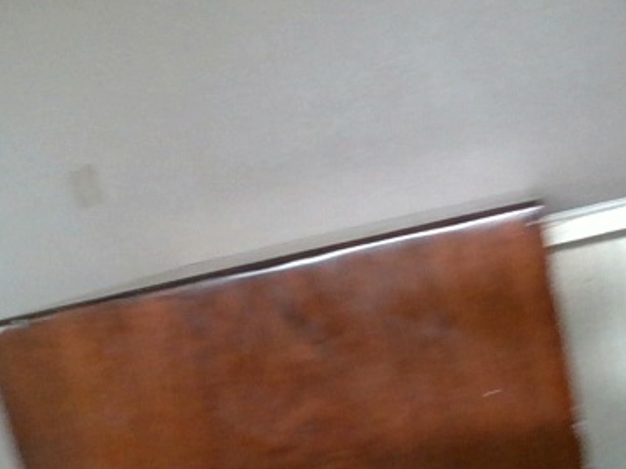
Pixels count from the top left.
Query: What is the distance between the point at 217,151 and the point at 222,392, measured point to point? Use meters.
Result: 0.249 m
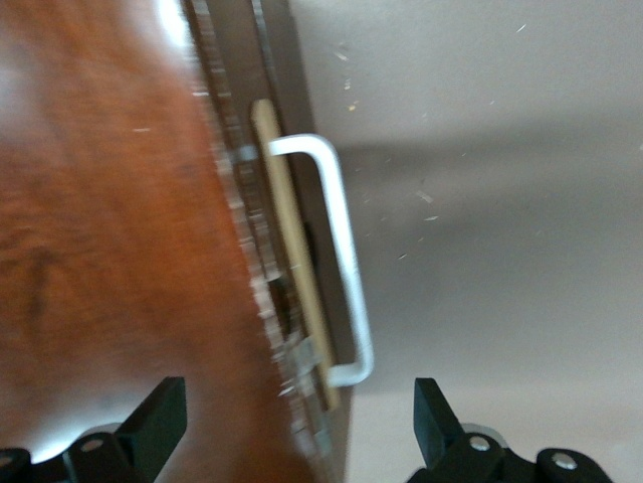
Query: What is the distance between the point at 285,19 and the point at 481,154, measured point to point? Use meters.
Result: 0.195 m
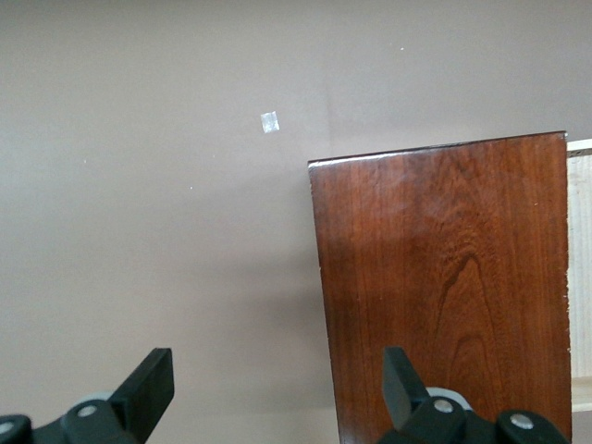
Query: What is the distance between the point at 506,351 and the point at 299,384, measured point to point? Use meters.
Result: 0.356 m
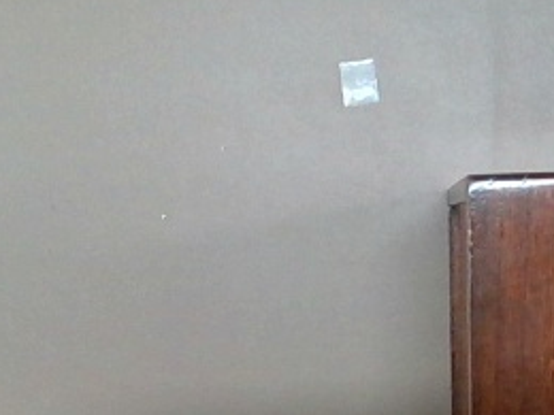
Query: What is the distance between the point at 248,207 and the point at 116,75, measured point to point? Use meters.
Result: 0.128 m
